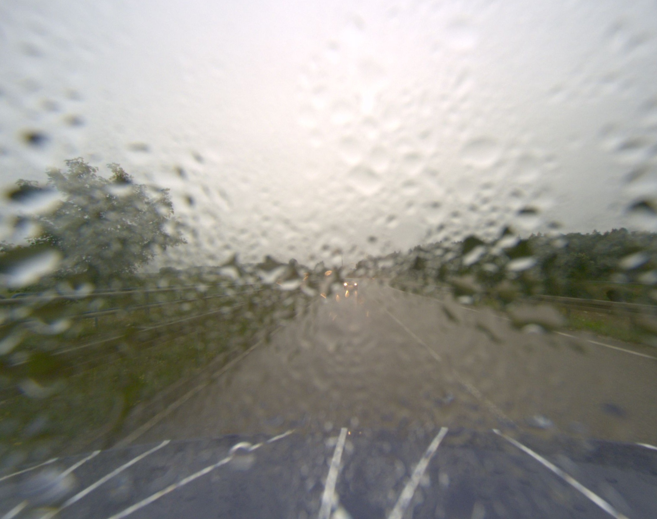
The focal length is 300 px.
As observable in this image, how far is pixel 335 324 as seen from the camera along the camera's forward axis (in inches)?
403

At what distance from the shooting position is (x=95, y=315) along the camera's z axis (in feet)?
27.7

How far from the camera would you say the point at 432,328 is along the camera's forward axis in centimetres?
872

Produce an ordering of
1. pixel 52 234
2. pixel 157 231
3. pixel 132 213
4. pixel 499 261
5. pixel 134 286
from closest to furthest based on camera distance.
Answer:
1. pixel 52 234
2. pixel 132 213
3. pixel 134 286
4. pixel 157 231
5. pixel 499 261

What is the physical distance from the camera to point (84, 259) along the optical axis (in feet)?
37.1

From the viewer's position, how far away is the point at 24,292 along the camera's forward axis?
1046 centimetres

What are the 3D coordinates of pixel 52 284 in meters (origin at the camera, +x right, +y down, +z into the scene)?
(-8.79, 0.83, 10.08)

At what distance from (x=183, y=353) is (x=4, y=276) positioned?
29.5 ft

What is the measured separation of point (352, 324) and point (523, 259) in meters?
16.0

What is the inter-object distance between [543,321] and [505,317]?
79.1 inches

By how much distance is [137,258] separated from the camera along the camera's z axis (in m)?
13.2

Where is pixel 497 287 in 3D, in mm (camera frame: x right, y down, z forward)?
(12148, 2012, 20190)

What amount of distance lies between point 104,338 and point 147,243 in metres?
6.42

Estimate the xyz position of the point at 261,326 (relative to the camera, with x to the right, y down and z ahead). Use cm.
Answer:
(-206, 219, 955)

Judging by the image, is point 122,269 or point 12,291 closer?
point 12,291

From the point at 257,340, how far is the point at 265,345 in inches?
13.9

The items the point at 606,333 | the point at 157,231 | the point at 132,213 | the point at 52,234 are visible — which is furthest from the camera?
the point at 157,231

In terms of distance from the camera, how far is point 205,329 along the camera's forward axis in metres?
6.39

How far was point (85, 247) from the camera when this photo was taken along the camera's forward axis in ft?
36.0

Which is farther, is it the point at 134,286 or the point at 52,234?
the point at 134,286

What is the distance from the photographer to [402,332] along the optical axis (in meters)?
8.27

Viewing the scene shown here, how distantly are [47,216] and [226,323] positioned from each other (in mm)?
9595

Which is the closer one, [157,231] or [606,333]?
[606,333]
